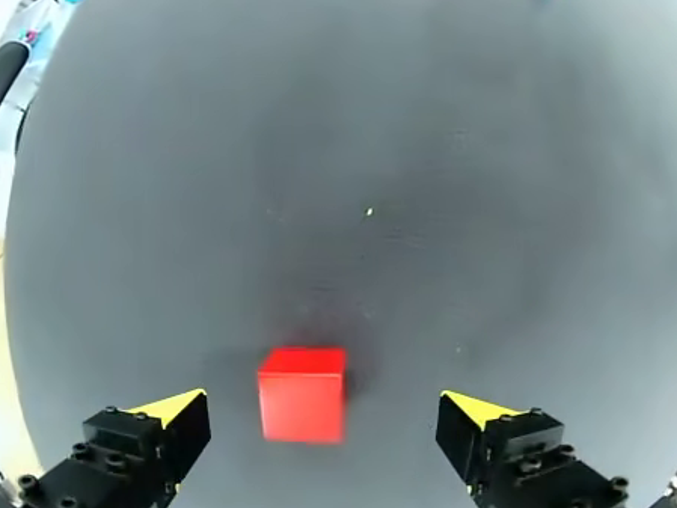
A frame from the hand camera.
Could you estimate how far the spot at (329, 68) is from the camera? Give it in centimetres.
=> 12.7cm
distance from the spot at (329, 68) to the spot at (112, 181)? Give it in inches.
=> 4.8in
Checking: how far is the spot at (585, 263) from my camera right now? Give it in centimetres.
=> 12.3cm
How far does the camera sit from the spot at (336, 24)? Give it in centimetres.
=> 12.6cm
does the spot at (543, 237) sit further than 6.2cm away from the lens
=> yep
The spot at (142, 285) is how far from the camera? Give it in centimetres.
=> 13.4cm
